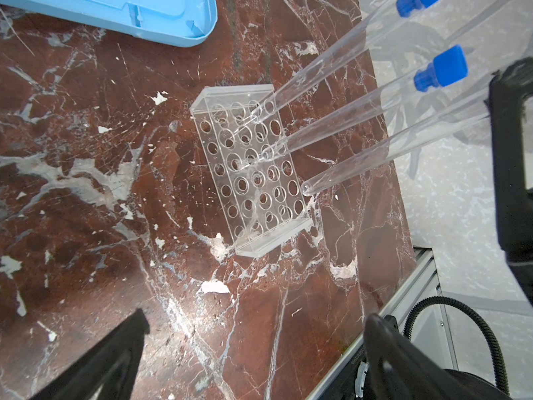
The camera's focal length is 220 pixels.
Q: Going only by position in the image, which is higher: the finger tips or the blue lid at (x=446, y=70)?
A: the blue lid at (x=446, y=70)
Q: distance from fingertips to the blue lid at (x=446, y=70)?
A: 0.150 m
